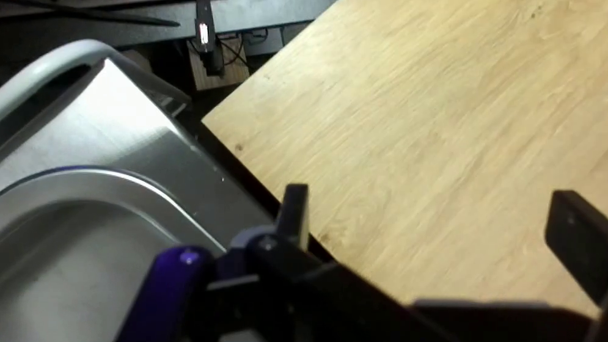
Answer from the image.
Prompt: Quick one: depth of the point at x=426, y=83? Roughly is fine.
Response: The depth is 17 inches.

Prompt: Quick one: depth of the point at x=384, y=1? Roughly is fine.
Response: The depth is 17 inches.

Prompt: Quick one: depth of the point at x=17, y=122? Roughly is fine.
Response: The depth is 16 inches.

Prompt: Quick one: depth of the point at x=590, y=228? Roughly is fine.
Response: The depth is 5 inches.

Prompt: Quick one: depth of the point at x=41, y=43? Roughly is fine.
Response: The depth is 18 inches.

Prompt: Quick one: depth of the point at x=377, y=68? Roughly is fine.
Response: The depth is 17 inches.

